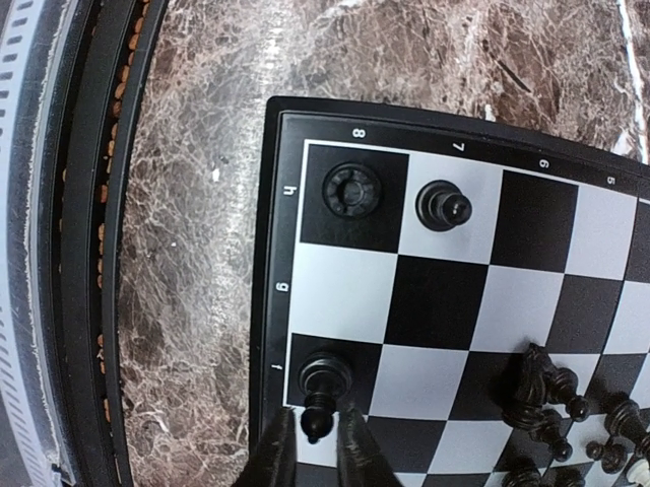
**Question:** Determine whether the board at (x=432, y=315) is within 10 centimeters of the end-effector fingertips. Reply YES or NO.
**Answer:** YES

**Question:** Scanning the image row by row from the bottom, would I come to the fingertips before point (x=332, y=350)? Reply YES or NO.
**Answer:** YES.

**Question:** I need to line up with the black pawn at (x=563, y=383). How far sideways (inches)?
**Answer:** To line the gripper up with the black pawn at (x=563, y=383), it needs to move 3.7 inches right.

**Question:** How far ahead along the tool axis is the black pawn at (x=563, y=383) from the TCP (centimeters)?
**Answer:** Along the tool axis, the black pawn at (x=563, y=383) sits beyond the tool tip by 0.7 centimeters.

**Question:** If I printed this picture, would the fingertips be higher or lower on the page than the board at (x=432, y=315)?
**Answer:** The fingertips are lower in the picture.

